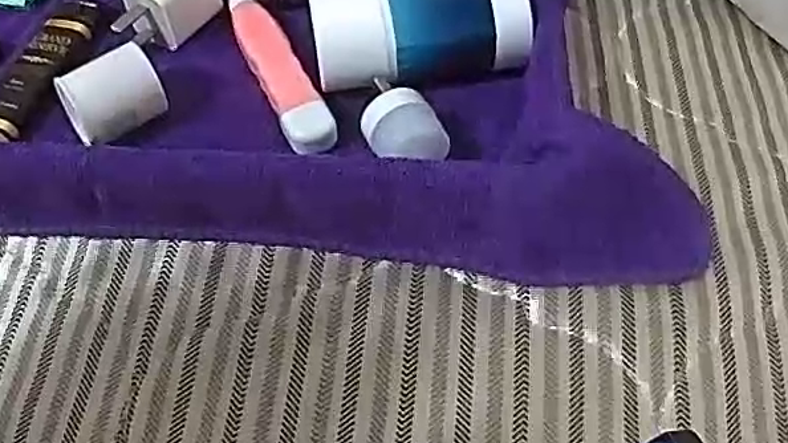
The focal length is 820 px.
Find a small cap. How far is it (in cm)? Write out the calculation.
Pixel: (110, 94)
Opposite edges: (67, 118), (156, 72)
Size in the image = √((156 − 67)² + (118 − 72)²) = 100 px
Physical size ≈ 3.4 cm
Depth = focal length × physical size ÷ size in the image = 820 × 3.4 ÷ 100 = 27.9 cm
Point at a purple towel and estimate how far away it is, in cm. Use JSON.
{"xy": [545, 190], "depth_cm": 21.6}
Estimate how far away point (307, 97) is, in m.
0.277
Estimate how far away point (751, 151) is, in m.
0.258
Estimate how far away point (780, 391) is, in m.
0.203
